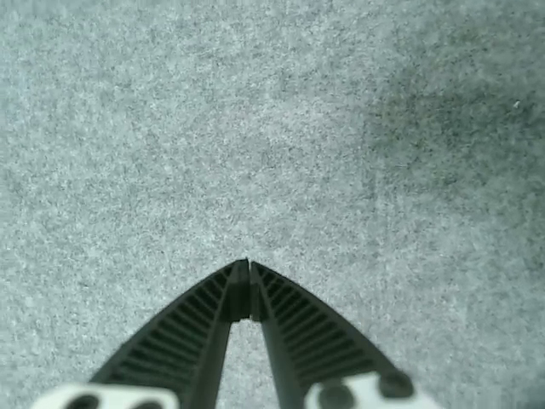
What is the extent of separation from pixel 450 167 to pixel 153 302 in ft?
0.715

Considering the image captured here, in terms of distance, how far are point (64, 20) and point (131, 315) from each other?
223mm

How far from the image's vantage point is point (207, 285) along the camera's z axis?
118 mm

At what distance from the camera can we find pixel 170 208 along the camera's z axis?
0.271m

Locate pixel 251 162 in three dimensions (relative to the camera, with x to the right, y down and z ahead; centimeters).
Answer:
(-1.3, -2.8, 25.2)

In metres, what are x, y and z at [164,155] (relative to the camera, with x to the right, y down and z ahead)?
(-0.074, -0.035, 0.269)

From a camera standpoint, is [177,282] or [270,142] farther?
[177,282]

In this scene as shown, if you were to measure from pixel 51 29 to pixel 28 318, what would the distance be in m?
0.227

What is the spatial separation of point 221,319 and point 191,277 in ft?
0.562

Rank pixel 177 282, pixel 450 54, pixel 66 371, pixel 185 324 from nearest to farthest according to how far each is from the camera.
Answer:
1. pixel 185 324
2. pixel 450 54
3. pixel 177 282
4. pixel 66 371

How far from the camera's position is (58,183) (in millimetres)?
296

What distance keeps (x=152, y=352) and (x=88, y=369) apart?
0.260 m

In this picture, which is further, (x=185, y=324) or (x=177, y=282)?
(x=177, y=282)

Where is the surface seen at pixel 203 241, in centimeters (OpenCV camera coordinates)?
(-4.7, 2.5, 26.6)

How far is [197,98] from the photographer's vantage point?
25.7 cm

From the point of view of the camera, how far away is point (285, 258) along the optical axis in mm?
250

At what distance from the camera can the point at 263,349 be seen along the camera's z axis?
0.259 meters

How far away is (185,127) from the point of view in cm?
26.2

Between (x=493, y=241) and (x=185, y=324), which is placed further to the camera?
(x=493, y=241)

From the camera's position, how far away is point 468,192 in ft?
0.717

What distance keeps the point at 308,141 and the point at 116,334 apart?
203 mm

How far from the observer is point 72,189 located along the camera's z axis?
0.293 meters

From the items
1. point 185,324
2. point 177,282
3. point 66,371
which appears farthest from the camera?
point 66,371
